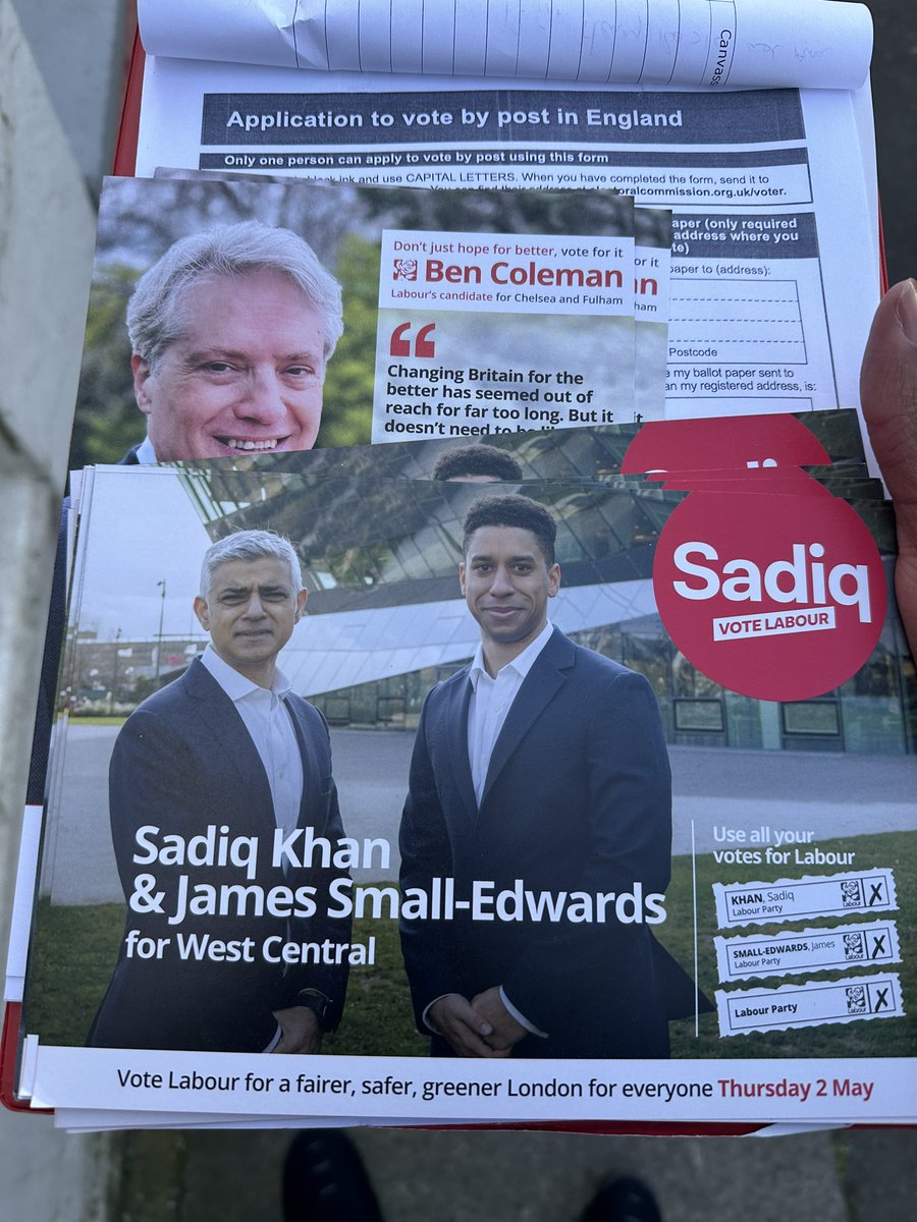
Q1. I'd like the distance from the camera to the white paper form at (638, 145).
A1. approx. 38.0 cm

